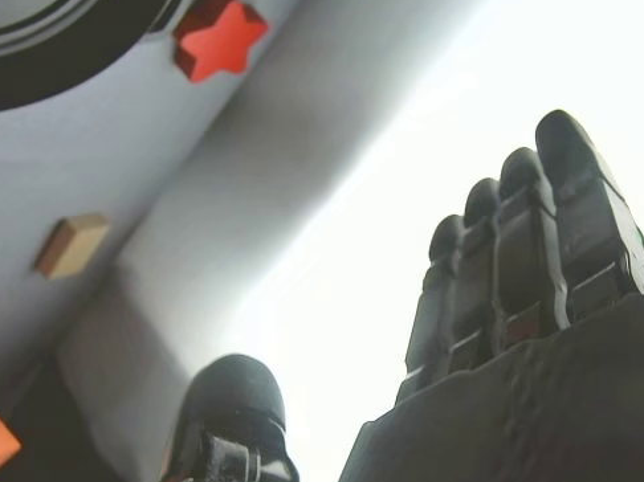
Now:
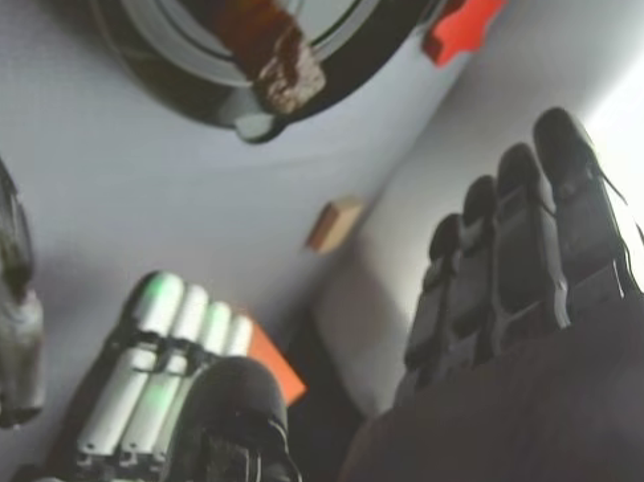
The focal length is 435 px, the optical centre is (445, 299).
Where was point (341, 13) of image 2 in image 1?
[47, 0]
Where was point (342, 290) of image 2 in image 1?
[95, 328]
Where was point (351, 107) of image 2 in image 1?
[80, 109]
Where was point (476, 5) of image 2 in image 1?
[233, 27]
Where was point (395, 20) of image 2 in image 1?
[121, 20]
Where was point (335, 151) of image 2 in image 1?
[63, 157]
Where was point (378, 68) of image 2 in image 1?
[101, 67]
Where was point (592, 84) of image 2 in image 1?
[364, 126]
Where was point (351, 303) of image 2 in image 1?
[107, 343]
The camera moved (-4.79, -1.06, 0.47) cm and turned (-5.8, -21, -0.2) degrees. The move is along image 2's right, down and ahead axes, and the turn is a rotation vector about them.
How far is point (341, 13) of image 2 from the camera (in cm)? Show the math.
In image 1: (47, 0)
Lens distortion: too large to triangulate
Depth ≈ 21.8 cm
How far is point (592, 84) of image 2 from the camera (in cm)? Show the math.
In image 1: (364, 126)
Lens distortion: small
Corrected for the turn = (364, 126) rotated by (5.8, 21, 0.2) degrees = (526, 72)
Disparity in x = 526 − 592 = -66 px
Pixels from centre = 526 − 445 = 81 px
Depth = (focal length × move right − pixels from centre × move ahead) / disparity = (435 × (-4.79) − 81 × 0.47) / (-66) = (-2083.65 − 38.07) / (-66) = -2121.72 / (-66) = 32.1 cm
